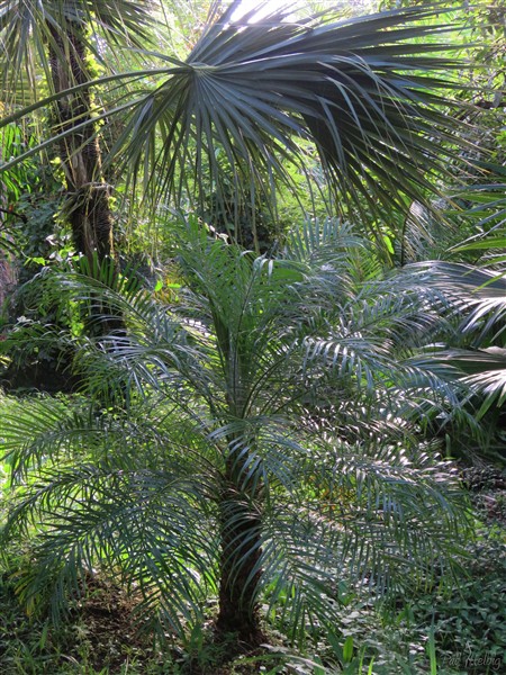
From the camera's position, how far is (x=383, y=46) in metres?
2.75

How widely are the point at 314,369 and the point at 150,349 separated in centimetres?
73

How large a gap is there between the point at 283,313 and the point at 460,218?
3.14 meters

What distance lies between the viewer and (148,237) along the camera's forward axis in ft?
15.0

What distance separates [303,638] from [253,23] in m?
2.34

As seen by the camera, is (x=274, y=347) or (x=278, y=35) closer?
(x=278, y=35)

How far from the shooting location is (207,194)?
8.88 metres

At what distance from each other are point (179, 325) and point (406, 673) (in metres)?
1.85

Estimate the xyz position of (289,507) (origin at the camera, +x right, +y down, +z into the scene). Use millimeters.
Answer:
(160, 748, 3311)

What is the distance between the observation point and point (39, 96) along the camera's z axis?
521cm

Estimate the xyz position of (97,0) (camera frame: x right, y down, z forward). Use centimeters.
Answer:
(-91, -197, 440)

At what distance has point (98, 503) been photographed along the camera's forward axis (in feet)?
9.78

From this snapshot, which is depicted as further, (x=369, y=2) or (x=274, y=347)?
(x=369, y=2)

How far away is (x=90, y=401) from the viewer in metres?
3.47

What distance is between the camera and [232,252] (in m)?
3.57

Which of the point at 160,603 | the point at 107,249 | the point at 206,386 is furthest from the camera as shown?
the point at 107,249

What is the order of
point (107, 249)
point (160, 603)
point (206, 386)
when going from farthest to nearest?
1. point (107, 249)
2. point (206, 386)
3. point (160, 603)

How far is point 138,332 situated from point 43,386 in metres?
6.40

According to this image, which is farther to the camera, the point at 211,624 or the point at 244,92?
the point at 211,624

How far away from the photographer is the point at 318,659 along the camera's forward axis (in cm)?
286

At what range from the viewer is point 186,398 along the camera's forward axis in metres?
3.62

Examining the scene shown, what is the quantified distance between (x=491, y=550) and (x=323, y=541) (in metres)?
1.91

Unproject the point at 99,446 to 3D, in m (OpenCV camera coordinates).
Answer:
(-0.71, 0.50, 3.47)
